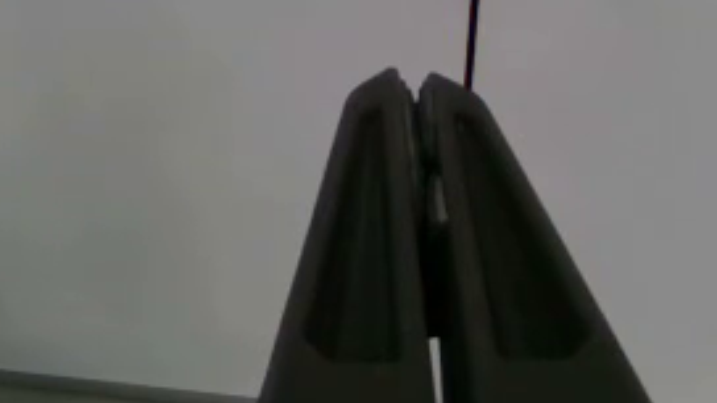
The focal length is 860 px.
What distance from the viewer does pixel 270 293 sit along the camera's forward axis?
1.938 ft

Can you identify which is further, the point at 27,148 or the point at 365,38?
the point at 27,148

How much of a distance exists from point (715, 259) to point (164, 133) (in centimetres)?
32.9

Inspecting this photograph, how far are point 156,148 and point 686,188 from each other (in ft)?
0.991

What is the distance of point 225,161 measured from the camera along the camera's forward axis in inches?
20.13

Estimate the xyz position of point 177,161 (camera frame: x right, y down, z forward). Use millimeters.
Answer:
(-108, -24, 518)

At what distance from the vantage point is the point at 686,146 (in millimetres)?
452

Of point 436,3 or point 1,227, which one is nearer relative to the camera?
point 436,3

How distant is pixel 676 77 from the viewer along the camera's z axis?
0.424 metres

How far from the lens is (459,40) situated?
426 mm

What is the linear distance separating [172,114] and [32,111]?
0.292 ft

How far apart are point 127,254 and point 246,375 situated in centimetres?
14.1

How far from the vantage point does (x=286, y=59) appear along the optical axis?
1.479 ft

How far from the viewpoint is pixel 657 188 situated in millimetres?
476

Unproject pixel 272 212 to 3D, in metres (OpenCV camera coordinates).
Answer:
(-0.052, 0.006, 0.534)

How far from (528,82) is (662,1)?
0.253 feet

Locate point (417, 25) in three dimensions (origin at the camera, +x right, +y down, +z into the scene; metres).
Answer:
(0.030, -0.087, 0.423)

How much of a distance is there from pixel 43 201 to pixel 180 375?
0.189 metres

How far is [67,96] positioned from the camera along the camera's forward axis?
1.627 feet

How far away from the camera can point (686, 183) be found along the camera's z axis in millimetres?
470
